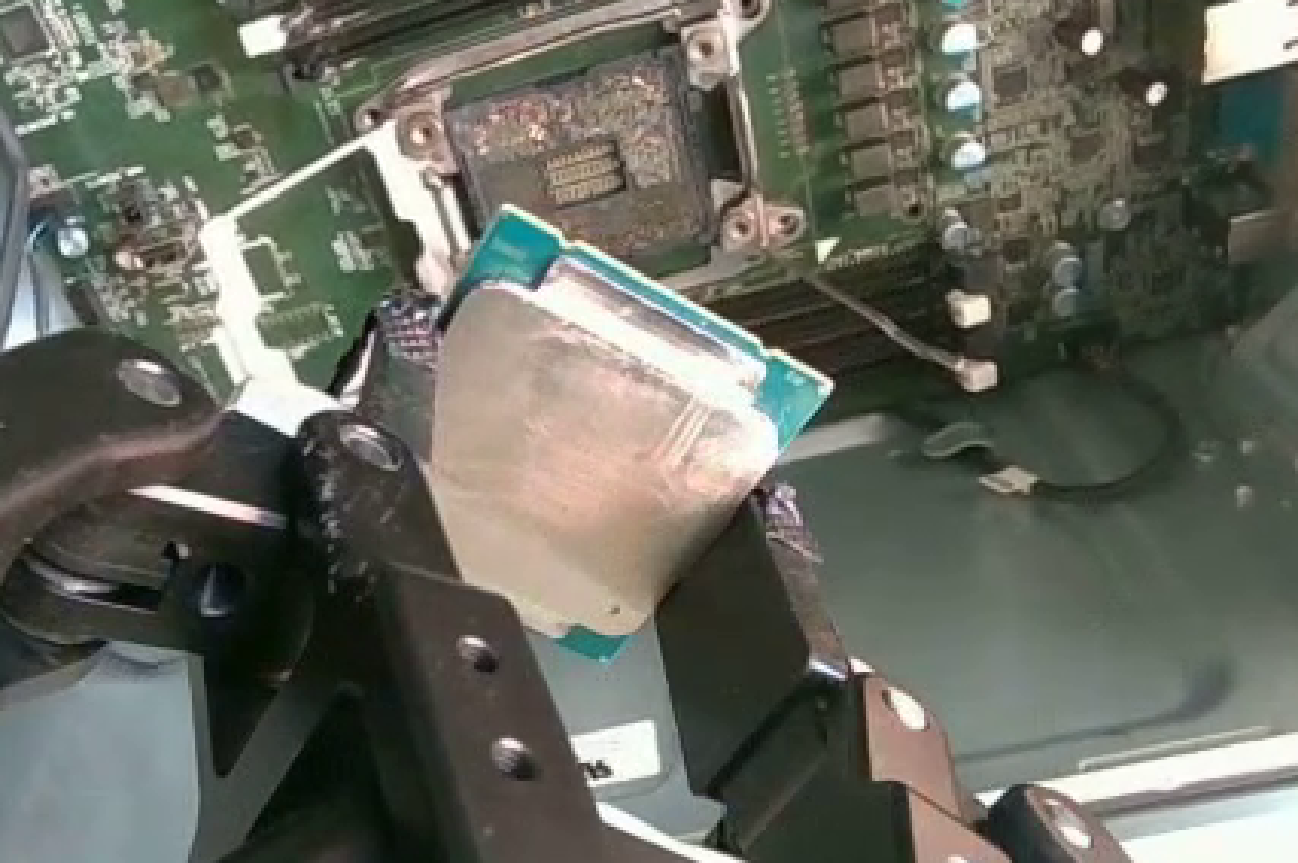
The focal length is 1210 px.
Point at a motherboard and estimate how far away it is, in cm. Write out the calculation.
Position in the image: (895, 53)
Opposite edges: (4, 98), (1278, 98)
Span in pixels = 1278 - 4 = 1274 px
Physical span: about 30.6 cm
Depth = focal length * physical span / span in pixels = 1210 * 30.6 / 1274 = 29.1 cm
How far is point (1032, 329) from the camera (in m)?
0.329
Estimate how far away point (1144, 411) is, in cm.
31.0
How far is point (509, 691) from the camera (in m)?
0.085
